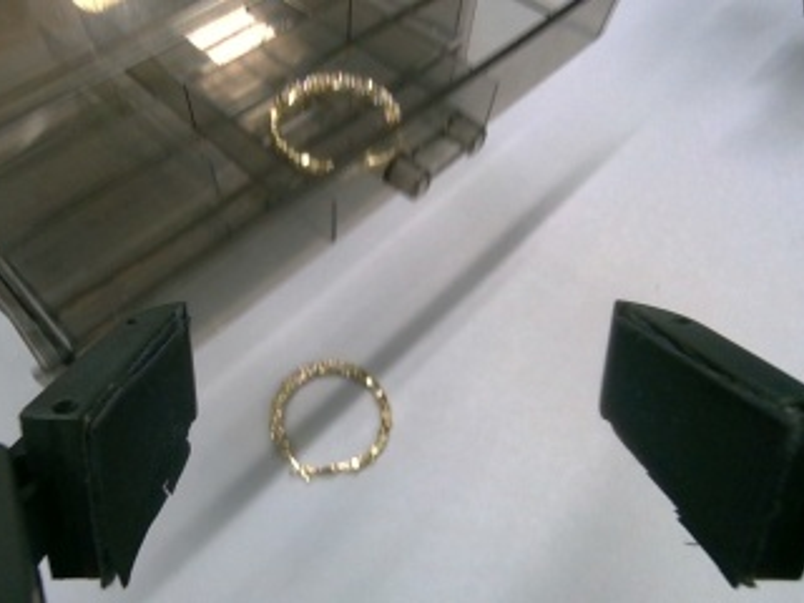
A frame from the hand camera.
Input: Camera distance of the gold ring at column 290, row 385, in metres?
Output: 0.206
